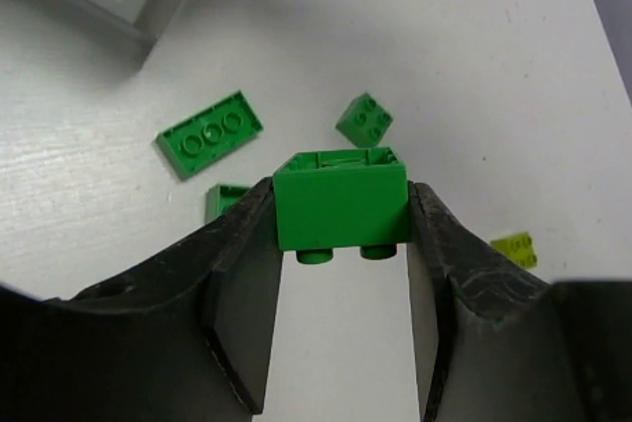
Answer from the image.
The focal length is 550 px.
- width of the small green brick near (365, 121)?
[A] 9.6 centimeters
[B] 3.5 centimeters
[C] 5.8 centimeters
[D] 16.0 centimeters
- [B]
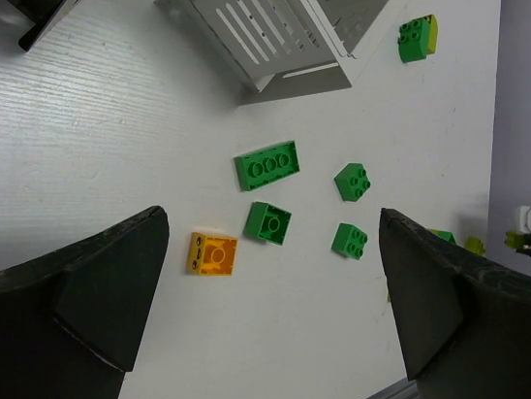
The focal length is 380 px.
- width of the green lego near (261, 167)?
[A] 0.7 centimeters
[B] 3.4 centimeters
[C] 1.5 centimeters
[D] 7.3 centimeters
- [B]
